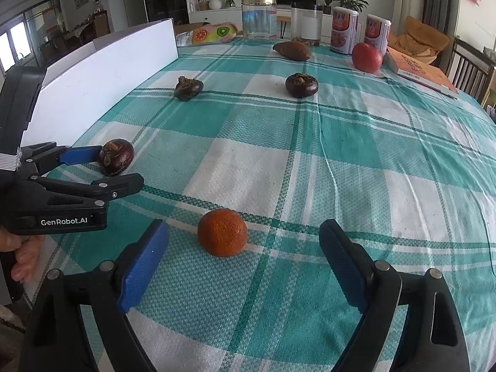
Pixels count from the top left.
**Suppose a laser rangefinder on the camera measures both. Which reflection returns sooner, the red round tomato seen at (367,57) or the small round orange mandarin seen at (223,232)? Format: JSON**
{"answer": "the small round orange mandarin"}

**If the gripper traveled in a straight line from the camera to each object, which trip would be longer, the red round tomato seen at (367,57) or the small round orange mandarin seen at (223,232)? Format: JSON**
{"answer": "the red round tomato"}

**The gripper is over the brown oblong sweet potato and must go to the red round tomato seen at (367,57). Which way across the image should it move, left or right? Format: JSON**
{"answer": "right"}

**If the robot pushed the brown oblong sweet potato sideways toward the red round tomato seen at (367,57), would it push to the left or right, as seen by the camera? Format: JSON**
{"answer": "right"}

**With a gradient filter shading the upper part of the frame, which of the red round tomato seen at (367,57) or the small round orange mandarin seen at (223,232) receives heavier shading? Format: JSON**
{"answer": "the red round tomato"}

